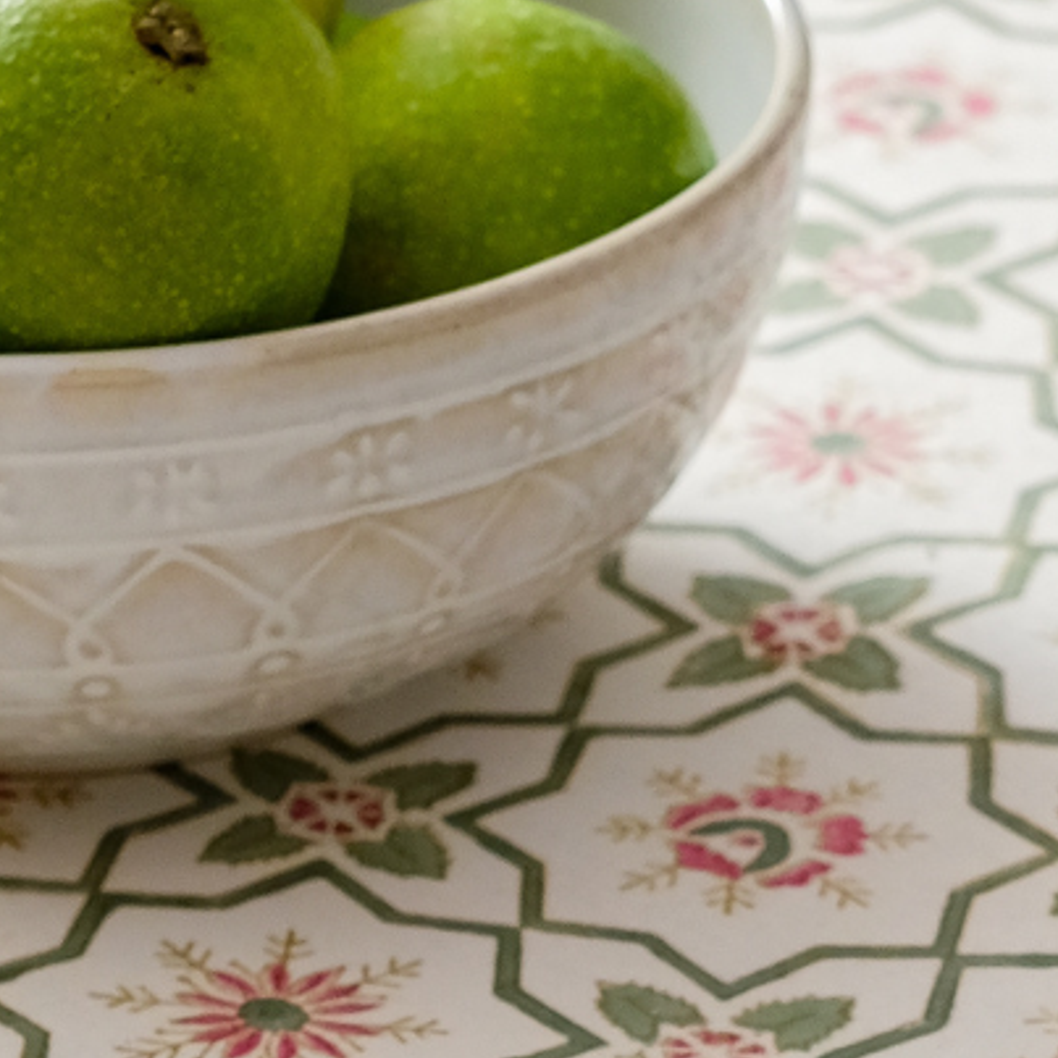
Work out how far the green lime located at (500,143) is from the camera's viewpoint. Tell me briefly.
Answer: Roughly 73.6 cm from the viewpoint.
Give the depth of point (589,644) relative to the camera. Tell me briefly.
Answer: Roughly 82.4 cm.
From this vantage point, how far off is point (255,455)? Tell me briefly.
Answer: I'd estimate 70.8 cm.
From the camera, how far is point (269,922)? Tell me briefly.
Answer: It's 75.6 cm away.
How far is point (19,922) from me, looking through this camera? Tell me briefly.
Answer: Roughly 75.6 cm from the viewpoint.
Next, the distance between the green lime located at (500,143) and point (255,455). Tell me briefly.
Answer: 6.2 cm
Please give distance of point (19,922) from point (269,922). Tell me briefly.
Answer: Somewhere around 3.5 cm.
